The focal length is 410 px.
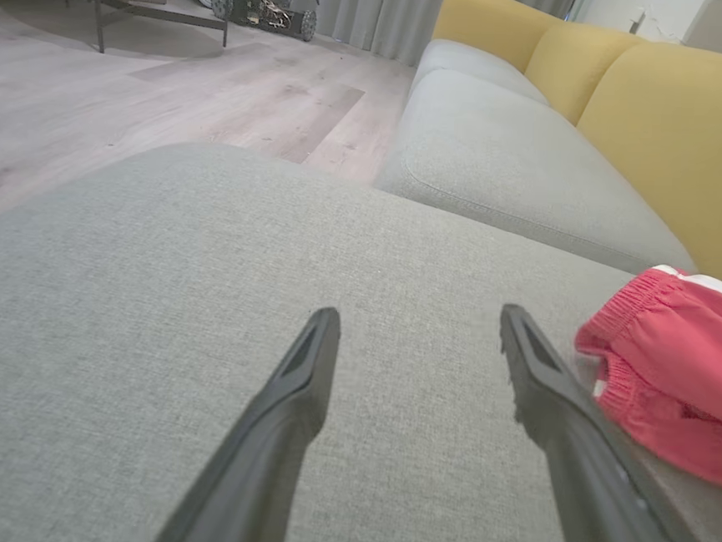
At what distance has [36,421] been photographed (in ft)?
0.588

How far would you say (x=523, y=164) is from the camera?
2.234 feet

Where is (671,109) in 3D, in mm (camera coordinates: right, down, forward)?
(745, -393, 888)

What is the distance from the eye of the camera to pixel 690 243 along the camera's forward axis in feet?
2.264

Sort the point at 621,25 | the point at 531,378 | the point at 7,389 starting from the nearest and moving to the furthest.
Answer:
1. the point at 531,378
2. the point at 7,389
3. the point at 621,25

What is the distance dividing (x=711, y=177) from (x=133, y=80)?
68.46 inches

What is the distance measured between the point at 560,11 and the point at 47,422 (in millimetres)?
3903

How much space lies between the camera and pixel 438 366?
237 mm

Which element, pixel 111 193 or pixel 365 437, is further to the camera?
pixel 111 193

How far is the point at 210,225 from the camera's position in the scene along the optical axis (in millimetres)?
313

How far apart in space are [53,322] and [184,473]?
11.0 cm

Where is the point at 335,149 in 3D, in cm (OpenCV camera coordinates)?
(-8.5, -43.1, 149.3)

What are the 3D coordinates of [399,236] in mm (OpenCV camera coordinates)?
(34, -30, 356)

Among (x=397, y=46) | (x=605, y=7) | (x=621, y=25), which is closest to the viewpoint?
(x=621, y=25)

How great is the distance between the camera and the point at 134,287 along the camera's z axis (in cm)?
24.7

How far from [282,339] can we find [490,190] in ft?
1.509

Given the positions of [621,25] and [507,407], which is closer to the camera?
[507,407]

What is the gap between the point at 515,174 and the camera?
2.083ft

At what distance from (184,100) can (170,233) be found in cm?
140.2

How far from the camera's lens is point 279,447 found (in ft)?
0.225

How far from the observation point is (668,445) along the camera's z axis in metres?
0.201

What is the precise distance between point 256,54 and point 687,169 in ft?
7.096

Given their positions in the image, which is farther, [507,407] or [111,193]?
[111,193]
